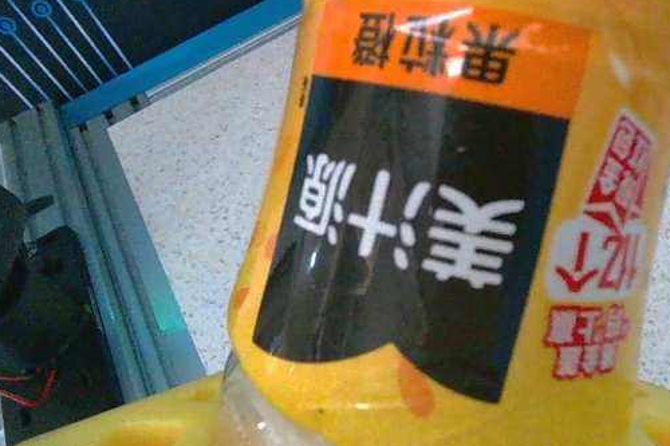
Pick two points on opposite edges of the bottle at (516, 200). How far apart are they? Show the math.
Physical span ≈ 4.9 cm
Opposite edges: (275, 155), (656, 226)
Span in the image = √((656 − 275)² + (226 − 155)²) = 388 px
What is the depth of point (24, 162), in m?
0.513
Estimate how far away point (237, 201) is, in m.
0.429
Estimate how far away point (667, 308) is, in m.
0.311
